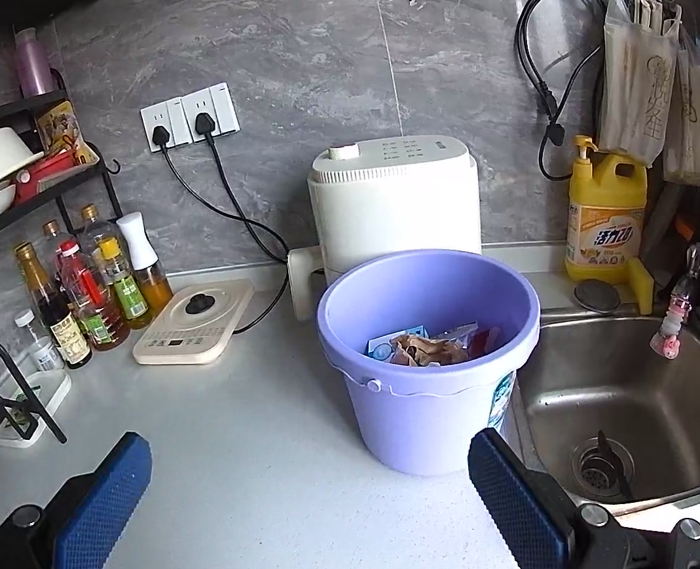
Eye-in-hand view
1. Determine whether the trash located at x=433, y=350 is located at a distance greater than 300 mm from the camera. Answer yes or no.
yes
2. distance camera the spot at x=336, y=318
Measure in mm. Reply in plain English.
The range from the camera to the spot at x=336, y=318 is 374 mm.
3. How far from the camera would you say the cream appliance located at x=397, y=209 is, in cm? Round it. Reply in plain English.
The distance from the camera to the cream appliance located at x=397, y=209 is 42 cm.
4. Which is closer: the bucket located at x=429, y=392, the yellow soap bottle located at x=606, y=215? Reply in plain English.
In the depth comparison of the bucket located at x=429, y=392 and the yellow soap bottle located at x=606, y=215, the closer one is the bucket.
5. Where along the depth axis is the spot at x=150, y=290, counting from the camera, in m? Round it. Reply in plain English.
The range from the camera to the spot at x=150, y=290 is 0.71 m.
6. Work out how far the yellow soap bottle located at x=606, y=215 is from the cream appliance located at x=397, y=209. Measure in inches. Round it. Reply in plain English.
The yellow soap bottle located at x=606, y=215 and the cream appliance located at x=397, y=209 sit about 15 in from each other.
